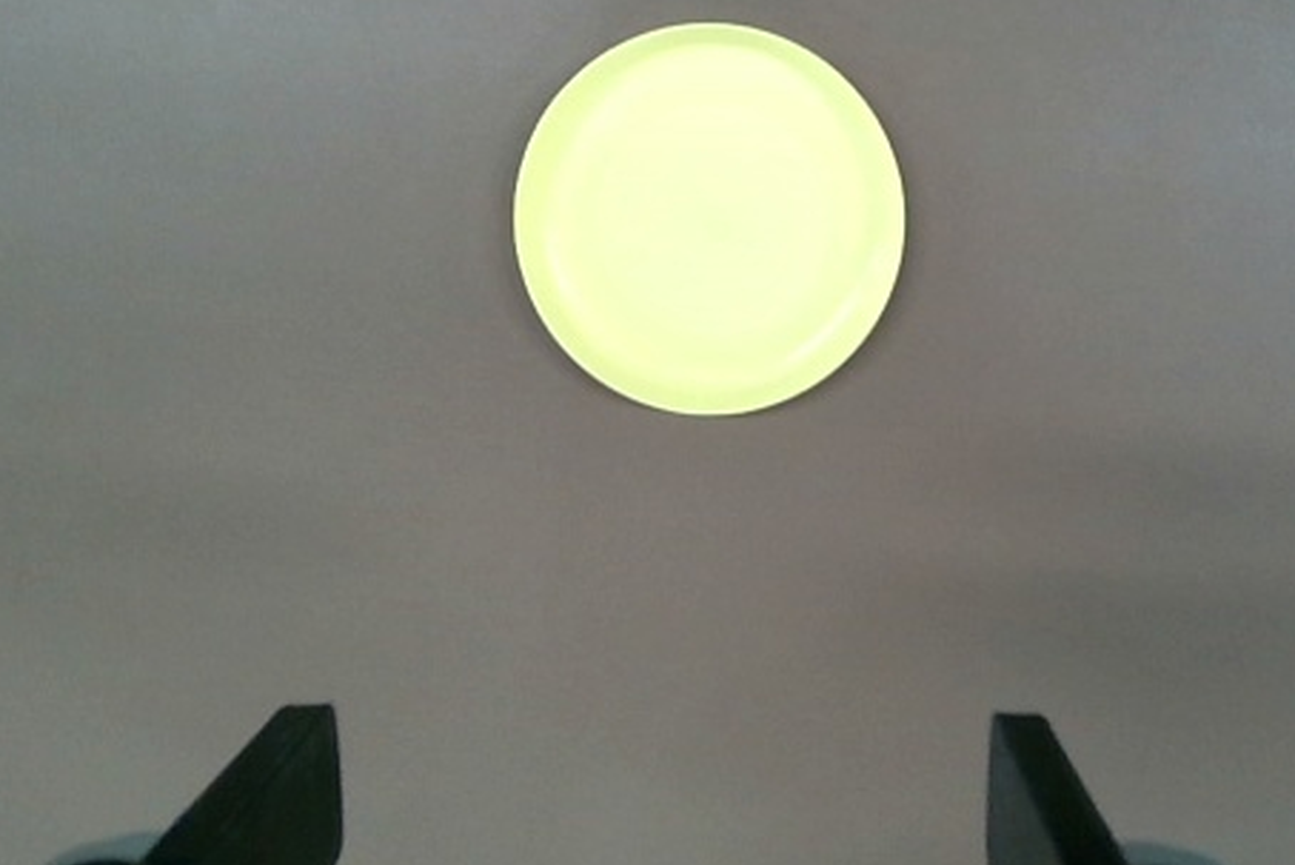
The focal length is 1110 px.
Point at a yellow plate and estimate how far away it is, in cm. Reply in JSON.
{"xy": [705, 198], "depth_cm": 53.3}
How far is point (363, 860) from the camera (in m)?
0.594
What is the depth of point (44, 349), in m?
0.553
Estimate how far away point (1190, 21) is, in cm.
52.5
